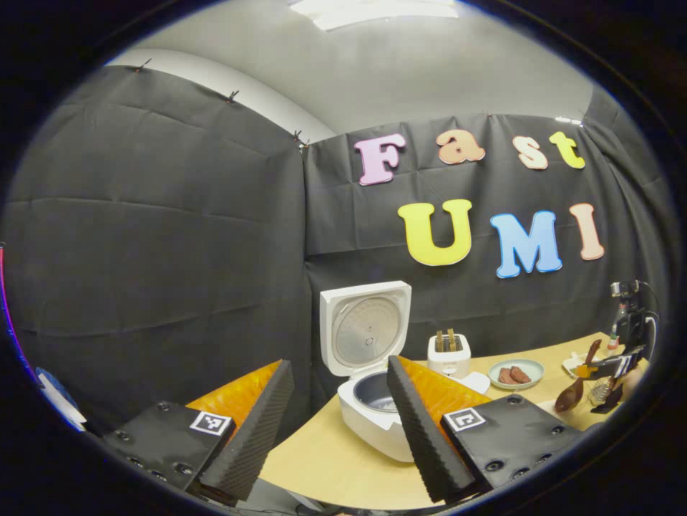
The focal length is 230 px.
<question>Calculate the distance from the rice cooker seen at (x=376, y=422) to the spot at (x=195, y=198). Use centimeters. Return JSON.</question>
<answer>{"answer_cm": 97.6}</answer>
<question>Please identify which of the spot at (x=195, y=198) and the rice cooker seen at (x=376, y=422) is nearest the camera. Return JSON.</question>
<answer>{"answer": "rice cooker seen at (x=376, y=422)"}</answer>
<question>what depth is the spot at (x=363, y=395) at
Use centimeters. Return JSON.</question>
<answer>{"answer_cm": 51.3}</answer>
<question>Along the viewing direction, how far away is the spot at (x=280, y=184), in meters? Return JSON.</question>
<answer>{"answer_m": 1.229}</answer>
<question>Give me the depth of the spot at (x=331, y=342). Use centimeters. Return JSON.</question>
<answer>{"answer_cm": 52.2}</answer>
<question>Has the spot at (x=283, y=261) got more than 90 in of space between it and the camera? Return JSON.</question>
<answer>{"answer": false}</answer>
